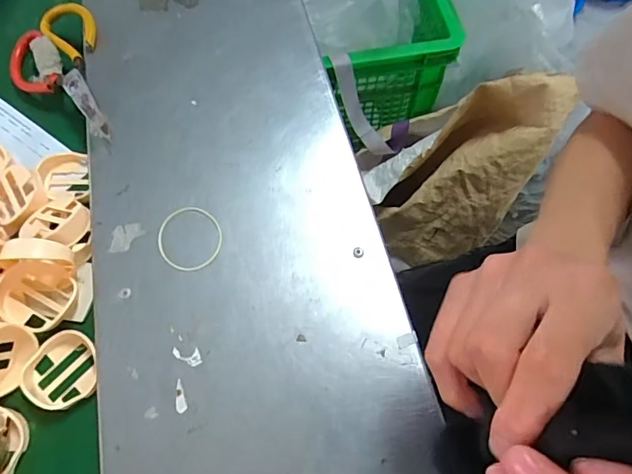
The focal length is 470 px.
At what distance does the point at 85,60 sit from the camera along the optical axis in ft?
1.564

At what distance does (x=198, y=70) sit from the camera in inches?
18.52

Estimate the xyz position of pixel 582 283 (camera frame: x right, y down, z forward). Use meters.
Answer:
(0.113, 0.020, 0.199)

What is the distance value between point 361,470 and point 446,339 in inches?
5.77

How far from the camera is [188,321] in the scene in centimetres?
36.6

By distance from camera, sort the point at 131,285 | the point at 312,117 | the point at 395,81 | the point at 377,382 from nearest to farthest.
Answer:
the point at 377,382 → the point at 131,285 → the point at 312,117 → the point at 395,81

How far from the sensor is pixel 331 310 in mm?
368

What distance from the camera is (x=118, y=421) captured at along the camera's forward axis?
0.332 metres

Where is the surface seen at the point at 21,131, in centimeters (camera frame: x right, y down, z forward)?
(-30.2, -10.8, 47.9)

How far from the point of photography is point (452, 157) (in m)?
0.710

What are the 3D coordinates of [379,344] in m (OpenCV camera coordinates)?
(0.048, 0.082, 0.355)

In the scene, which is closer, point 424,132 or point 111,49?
point 111,49

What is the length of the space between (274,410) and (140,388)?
100 mm

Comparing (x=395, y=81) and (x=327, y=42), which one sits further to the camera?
(x=395, y=81)

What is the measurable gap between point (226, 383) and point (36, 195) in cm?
24.6

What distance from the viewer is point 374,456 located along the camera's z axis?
0.324 metres

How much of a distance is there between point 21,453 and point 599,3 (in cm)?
181.3

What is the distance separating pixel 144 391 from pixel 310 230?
0.582ft

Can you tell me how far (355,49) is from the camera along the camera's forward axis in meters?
0.723

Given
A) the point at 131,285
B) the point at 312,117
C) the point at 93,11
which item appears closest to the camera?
the point at 131,285

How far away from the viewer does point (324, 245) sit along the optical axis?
391 mm

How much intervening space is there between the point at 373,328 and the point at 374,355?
2.1 centimetres

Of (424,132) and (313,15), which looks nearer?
(313,15)
